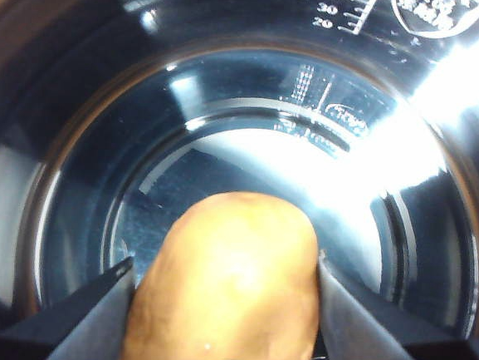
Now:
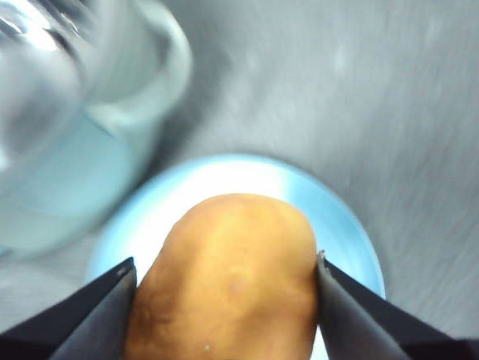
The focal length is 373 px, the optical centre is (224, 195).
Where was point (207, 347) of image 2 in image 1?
moved
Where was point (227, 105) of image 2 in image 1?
out of view
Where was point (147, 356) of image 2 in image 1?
moved
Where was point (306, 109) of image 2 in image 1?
out of view
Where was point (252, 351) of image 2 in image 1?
moved
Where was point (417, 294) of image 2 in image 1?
out of view
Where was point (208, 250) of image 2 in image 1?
moved
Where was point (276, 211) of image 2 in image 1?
moved
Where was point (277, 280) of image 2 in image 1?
moved
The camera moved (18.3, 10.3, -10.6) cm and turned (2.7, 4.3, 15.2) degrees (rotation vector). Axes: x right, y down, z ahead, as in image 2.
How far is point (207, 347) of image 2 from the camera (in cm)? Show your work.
Match in image 1: it moved, so can't triangulate
Estimated depth ≈ 9.5 cm
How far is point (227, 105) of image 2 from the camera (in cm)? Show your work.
Match in image 1: out of view, so can't triangulate
Estimated depth ≈ 30.8 cm
